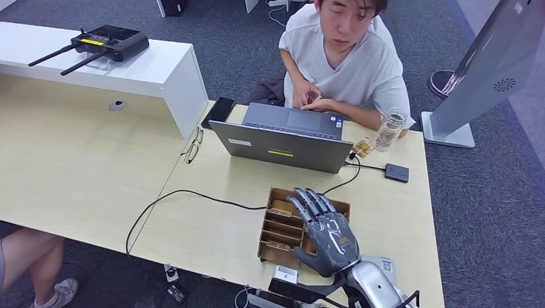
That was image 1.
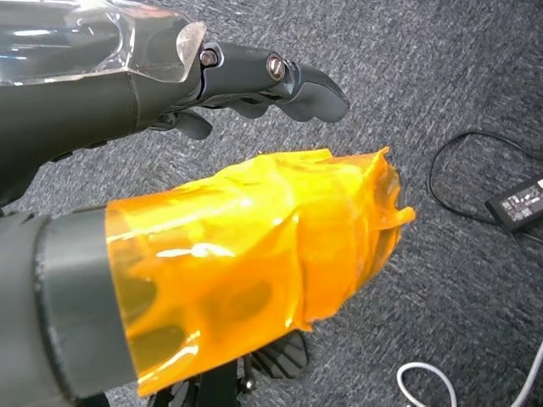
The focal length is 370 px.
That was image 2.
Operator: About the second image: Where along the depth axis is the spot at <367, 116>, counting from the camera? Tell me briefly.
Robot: It's roughly 26.0 inches from the lens.
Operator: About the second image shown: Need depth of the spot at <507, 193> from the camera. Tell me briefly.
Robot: 21.8 inches from the camera.
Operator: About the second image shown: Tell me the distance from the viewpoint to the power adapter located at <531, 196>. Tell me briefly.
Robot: I'd say 21.4 inches.
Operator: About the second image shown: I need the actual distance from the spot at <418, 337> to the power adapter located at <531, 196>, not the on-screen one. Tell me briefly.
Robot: My estimate is 10.6 inches.
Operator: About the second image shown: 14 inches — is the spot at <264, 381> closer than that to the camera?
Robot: no
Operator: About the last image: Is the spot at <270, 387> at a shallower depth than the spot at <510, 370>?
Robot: no
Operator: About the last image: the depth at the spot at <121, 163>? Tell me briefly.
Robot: 31.9 inches or so.
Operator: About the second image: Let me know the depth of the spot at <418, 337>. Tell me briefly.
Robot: It's 23.4 inches away.
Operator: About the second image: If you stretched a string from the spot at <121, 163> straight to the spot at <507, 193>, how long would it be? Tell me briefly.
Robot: I get 29.0 inches.
